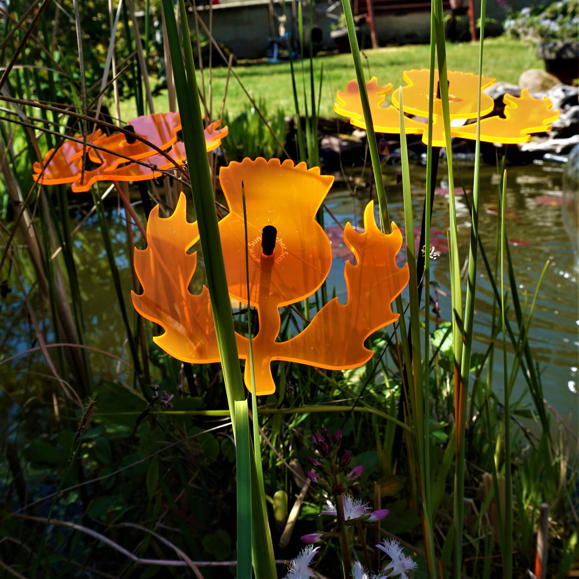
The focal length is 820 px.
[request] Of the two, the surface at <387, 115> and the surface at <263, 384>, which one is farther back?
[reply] the surface at <387, 115>
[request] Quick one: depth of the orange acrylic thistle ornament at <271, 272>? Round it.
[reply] 59 cm
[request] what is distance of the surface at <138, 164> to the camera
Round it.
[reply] 65 cm
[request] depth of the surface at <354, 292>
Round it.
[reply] 58 cm
